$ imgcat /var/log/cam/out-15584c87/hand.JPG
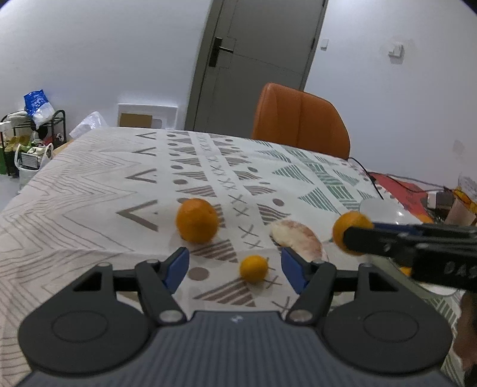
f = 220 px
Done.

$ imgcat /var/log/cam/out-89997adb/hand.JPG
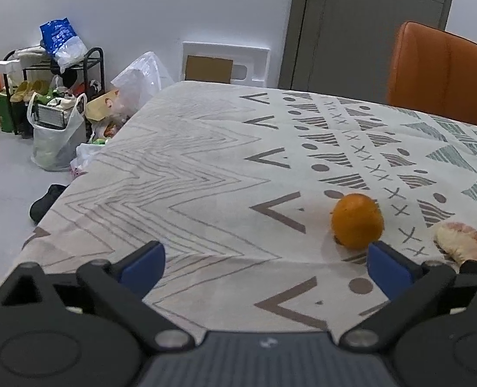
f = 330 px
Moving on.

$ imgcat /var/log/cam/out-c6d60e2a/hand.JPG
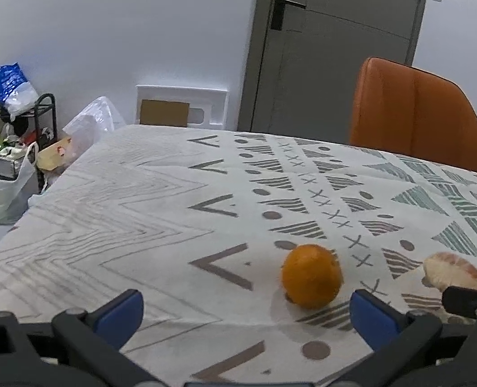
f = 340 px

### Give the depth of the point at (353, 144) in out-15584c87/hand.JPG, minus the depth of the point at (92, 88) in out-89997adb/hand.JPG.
-42.9 cm

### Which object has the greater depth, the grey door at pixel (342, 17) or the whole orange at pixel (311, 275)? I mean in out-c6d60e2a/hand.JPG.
the grey door

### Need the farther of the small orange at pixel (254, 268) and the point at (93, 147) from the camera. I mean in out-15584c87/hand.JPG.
the point at (93, 147)

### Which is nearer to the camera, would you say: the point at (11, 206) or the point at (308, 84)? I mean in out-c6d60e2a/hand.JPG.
the point at (11, 206)

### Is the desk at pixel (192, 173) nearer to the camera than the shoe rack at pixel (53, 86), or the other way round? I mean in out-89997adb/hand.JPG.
the desk

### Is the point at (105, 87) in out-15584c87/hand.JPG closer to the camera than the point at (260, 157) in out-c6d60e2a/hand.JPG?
no

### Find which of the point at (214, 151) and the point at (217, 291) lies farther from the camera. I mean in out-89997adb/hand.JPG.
the point at (214, 151)

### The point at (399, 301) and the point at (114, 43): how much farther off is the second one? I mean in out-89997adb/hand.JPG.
147.6 cm

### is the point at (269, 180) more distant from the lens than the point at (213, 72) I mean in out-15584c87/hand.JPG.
no

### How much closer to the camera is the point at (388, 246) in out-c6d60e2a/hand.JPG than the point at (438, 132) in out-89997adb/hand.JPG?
14.8 cm

